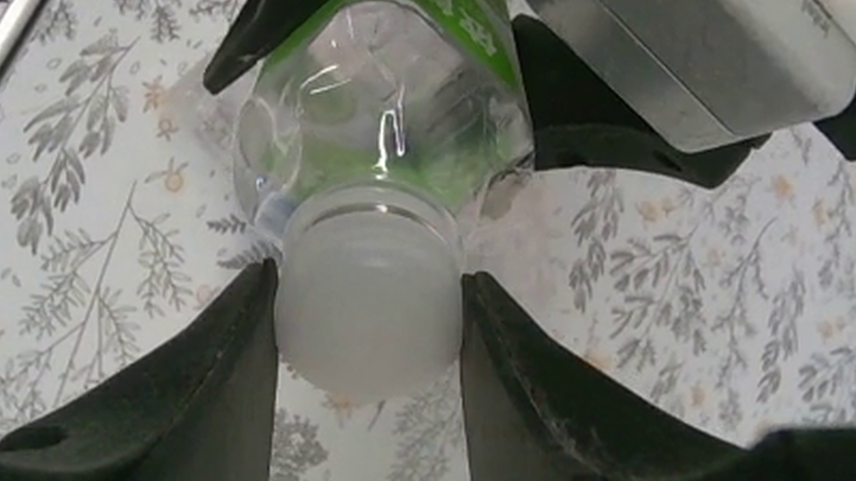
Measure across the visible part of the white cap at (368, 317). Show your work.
Actual size ≈ 3.8 cm
Opposite edges: (368, 184), (368, 400)
Size in the image = 400 − 184 = 216 px
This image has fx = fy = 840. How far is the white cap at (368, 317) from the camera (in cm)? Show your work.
Distance = focal length × actual size ÷ size in the image = 840 × 3.8 ÷ 216 = 14.8 cm
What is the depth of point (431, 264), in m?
0.141
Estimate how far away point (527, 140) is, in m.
0.193
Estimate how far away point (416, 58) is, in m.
0.177
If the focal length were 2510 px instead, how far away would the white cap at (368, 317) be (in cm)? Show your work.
Distance = focal length × actual size ÷ size in the image = 2510 × 3.8 ÷ 216 = 44.2 cm
